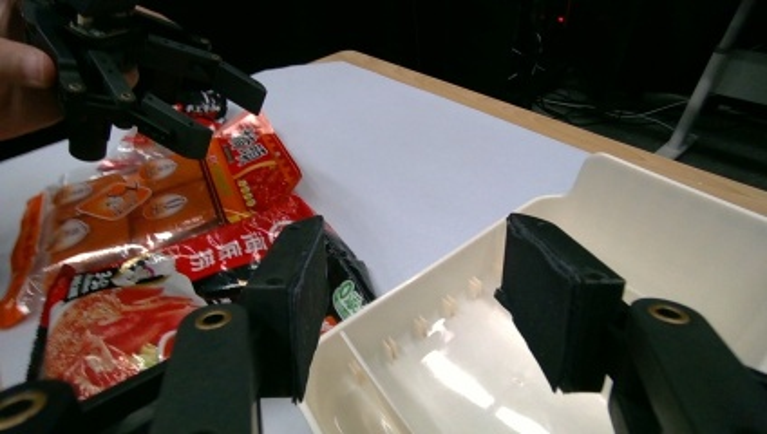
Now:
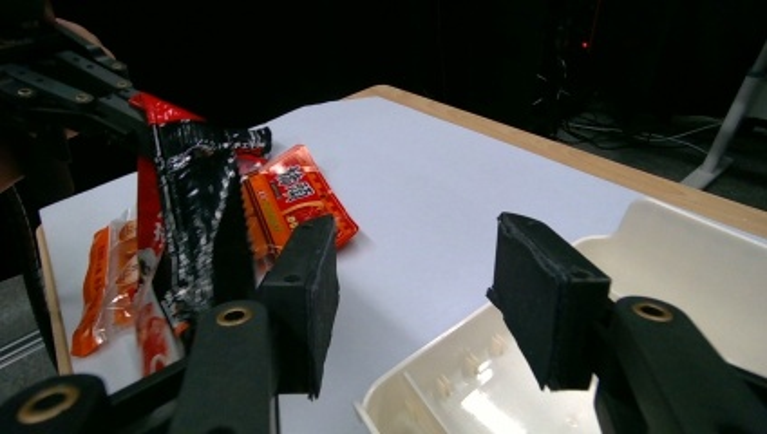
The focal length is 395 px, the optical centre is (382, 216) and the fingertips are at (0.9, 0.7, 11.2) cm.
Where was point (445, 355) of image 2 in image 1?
[390, 316]
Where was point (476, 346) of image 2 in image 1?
[425, 307]
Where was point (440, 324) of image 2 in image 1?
[382, 280]
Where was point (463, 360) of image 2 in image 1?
[411, 322]
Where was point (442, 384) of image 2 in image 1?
[388, 346]
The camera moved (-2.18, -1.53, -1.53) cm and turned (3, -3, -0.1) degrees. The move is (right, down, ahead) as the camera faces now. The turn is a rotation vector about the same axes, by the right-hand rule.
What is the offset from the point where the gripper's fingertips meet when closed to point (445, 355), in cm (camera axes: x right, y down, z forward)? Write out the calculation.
Match in image 1: (390, 316)
Lens distortion: small
Corrected for the turn = (390, 316) rotated by (-3, 3, 0.1) degrees = (411, 339)
Disparity in x = 411 - 445 = -34 px
Pixels from centre = 411 - 382 = 29 px
Depth = (focal length * move right - pixels from centre * move ahead) / disparity = (395 * (-2.18) - 29 * (-1.53)) / (-34) = (-861.1 - (-44.37)) / (-34) = -816.73 / (-34) = 24.0 cm
Right of the camera = (x - centre x) * depth / focal length = (445 - 382) * 24.0 / 395 = 3.8 cm
Down from the camera = (y - centre y) * depth / focal length = (355 - 216) * 24.0 / 395 = 8.4 cm
Offset = (right, down, depth) - fingertips = (3.8, 8.4, 24.0) - (0.9, 0.7, 11.2) = (2.9, 7.7, 12.8) cm
If I closed now, would that point be between the fingertips? no
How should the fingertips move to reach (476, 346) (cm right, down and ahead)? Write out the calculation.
Match in image 1: (425, 307)
Lens distortion: small
Corrected for the turn = (425, 307) rotated by (-3, 3, 0.1) degrees = (447, 330)
Disparity in x = 447 - 476 = -29 px
Pixels from centre = 447 - 382 = 65 px
Depth = (focal length * move right - pixels from centre * move ahead) / disparity = (395 * (-2.18) - 65 * (-1.53)) / (-29) = (-861.1 - (-99.45)) / (-29) = -761.65 / (-29) = 26.3 cm
Right of the camera = (x - centre x) * depth / focal length = (476 - 382) * 26.3 / 395 = 6.3 cm
Down from the camera = (y - centre y) * depth / focal length = (346 - 216) * 26.3 / 395 = 8.7 cm
Offset = (right, down, depth) - fingertips = (6.3, 8.7, 26.3) - (0.9, 0.7, 11.2) = (5.4, 8.0, 15.1) cm
If I closed now, would that point be between the fingertips? no
